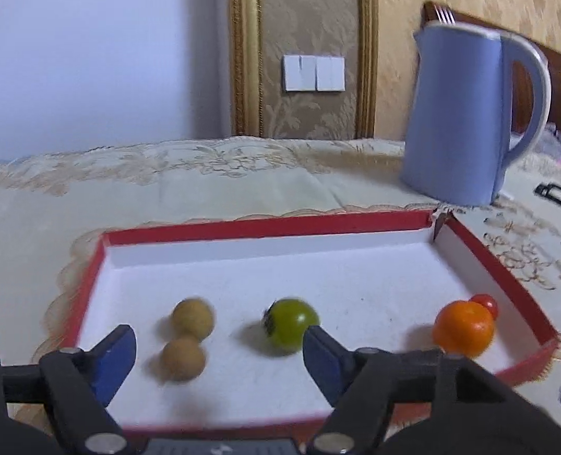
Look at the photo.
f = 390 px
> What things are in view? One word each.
Pitcher, box, fruits, tablecloth, switches, gripper
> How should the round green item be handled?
Grip gently around its sides
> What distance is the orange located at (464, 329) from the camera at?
approximately 8.8in
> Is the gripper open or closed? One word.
Open
